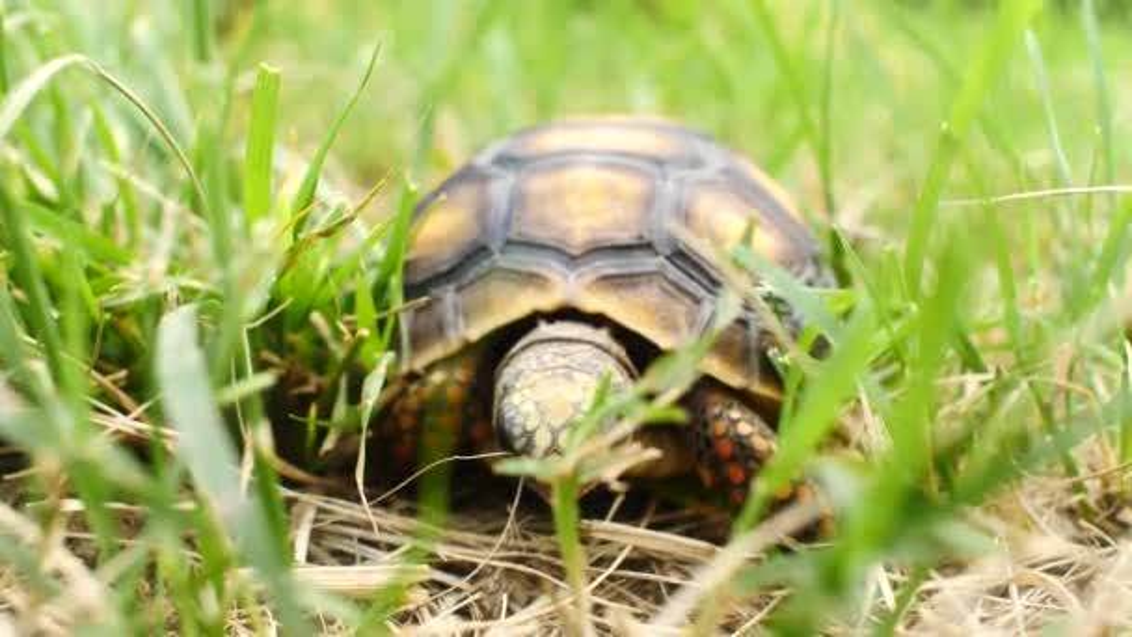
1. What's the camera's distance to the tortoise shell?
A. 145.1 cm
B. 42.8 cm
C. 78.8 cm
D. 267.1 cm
B
